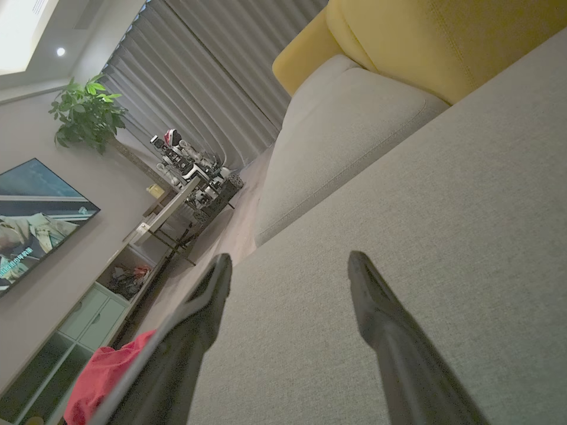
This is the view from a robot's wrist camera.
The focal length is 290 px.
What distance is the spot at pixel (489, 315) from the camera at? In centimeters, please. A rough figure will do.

It's 18 centimeters away.

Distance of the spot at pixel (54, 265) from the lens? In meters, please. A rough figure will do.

Its depth is about 2.25 meters.

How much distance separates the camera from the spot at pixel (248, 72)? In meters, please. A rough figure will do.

I'd say 3.25 meters.

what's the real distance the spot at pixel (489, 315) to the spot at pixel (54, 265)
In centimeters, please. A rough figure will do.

It comes to 284 centimeters.

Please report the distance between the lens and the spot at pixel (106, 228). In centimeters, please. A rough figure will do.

The depth is 273 centimeters.

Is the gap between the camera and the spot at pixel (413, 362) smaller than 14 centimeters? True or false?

true

